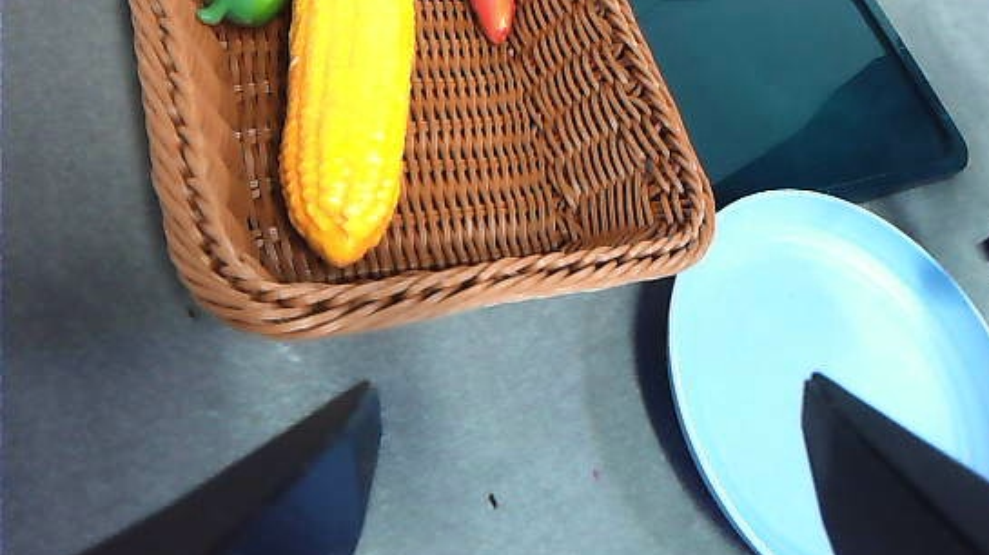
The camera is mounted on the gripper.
Distance from the claw tips to the wicker basket located at column 554, row 178 is estimated at 25.5 cm.
In the pointing direction, the distance still to close between the jaws and the yellow ridged corn located at column 352, row 28 is 21.0 cm.
For the fingers to line up with the yellow ridged corn located at column 352, row 28, the hand should shift 9.2 cm left.
In the wrist camera image, pointing straight at the yellow ridged corn located at column 352, row 28 requires the gripper to move up.
